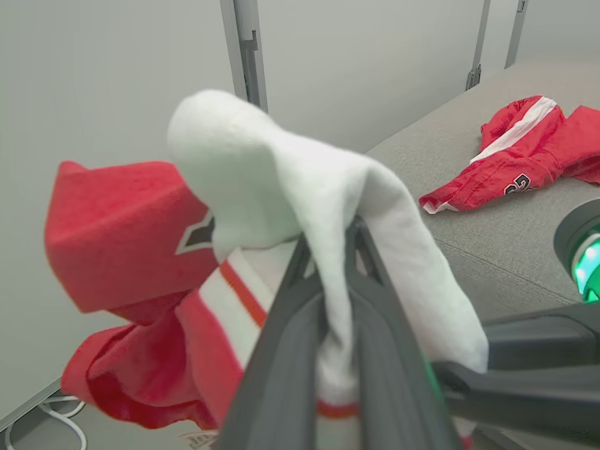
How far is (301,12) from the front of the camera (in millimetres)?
729

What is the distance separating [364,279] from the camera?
0.080 metres

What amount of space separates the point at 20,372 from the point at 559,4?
1666 millimetres

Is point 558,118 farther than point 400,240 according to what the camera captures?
Yes

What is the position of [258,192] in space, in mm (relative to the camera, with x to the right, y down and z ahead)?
(-9, -8, 88)

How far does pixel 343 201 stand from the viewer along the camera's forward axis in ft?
0.265

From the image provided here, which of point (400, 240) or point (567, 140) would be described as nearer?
point (400, 240)

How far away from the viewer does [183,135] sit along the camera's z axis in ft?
0.284

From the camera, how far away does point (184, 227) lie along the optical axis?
11.9 centimetres

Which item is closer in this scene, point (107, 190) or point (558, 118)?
point (107, 190)

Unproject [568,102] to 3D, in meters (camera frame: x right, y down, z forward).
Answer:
(0.498, -0.227, 0.645)

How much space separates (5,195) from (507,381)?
0.586 meters

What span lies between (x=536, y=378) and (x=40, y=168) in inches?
23.22

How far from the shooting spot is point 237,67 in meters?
0.682

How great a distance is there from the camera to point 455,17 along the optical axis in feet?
3.837

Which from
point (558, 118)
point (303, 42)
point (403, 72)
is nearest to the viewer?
point (558, 118)

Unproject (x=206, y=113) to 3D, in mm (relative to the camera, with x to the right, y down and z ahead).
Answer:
(-20, -24, 84)

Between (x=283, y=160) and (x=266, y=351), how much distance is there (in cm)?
3.5

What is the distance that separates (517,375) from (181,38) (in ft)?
2.068

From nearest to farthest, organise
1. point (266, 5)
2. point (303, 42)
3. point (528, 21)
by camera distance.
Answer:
point (266, 5)
point (303, 42)
point (528, 21)

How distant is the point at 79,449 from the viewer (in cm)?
64.2

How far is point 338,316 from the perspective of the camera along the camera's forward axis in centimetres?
7.6

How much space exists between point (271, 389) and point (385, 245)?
54 mm
